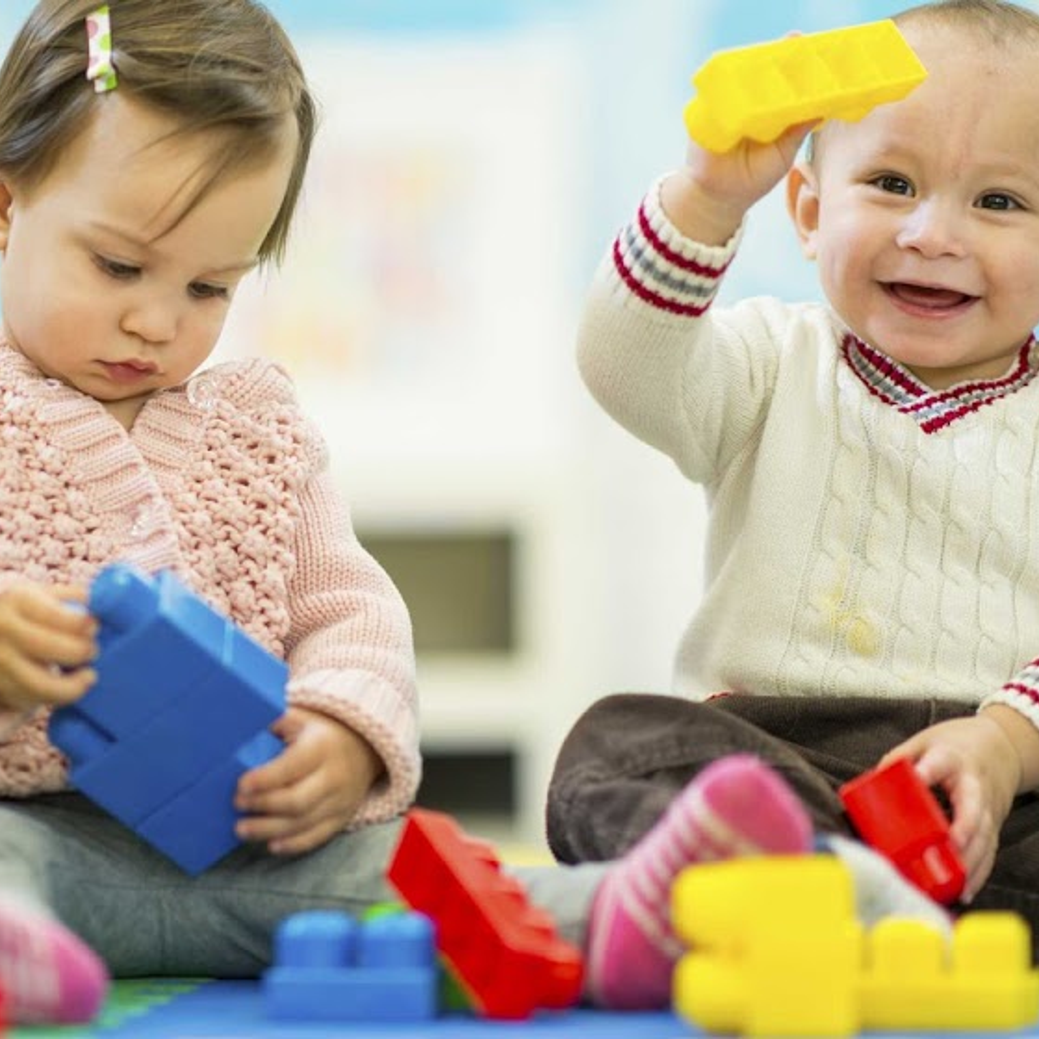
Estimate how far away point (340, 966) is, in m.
1.533
